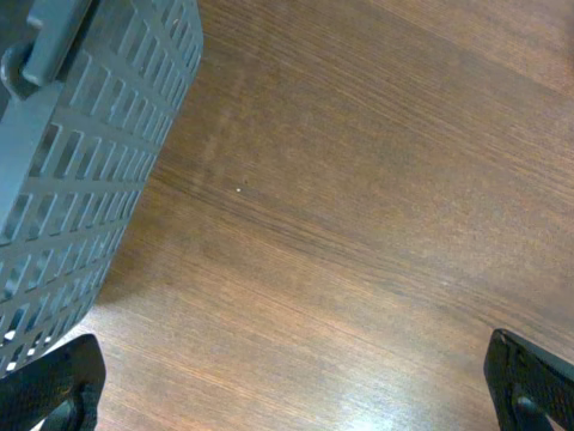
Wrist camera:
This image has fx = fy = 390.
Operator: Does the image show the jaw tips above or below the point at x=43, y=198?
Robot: below
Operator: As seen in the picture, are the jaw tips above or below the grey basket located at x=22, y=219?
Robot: below
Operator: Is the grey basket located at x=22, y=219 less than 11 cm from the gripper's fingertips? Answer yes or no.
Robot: no
